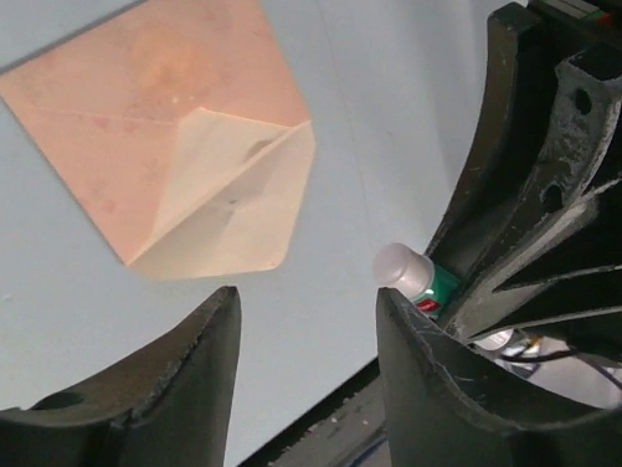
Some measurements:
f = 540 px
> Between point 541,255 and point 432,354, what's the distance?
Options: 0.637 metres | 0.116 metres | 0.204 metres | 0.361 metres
0.116 metres
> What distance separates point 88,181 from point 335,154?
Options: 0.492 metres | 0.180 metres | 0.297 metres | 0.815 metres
0.180 metres
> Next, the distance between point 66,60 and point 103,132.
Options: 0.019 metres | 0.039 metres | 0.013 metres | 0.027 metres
0.039 metres
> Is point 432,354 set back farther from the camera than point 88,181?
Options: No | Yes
No
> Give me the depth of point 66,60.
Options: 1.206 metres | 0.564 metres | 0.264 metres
0.264 metres
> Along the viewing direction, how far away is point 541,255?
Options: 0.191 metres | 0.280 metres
0.191 metres
